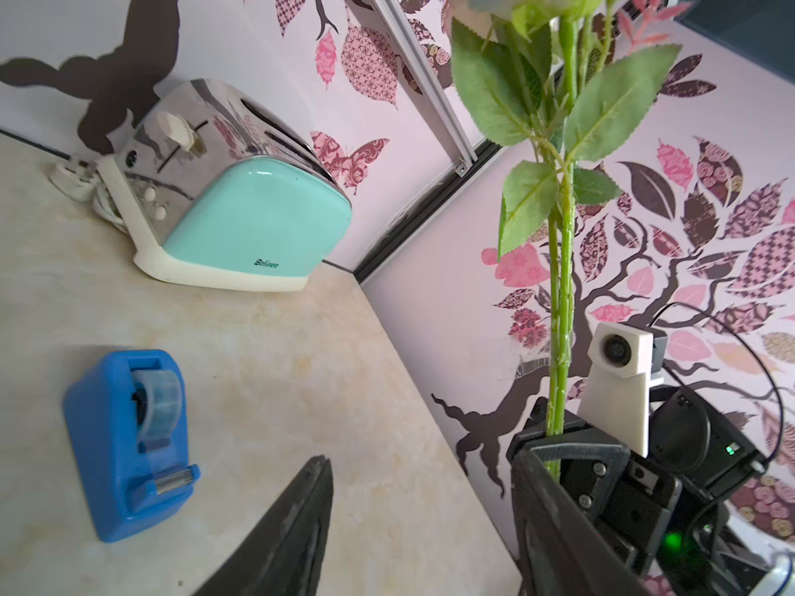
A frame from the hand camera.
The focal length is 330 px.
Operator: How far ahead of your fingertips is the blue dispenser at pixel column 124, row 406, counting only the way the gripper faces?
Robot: 12 centimetres
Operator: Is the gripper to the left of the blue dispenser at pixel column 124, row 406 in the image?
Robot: No
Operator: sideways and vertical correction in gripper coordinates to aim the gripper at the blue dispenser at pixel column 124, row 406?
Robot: 21 centimetres left, then 9 centimetres down
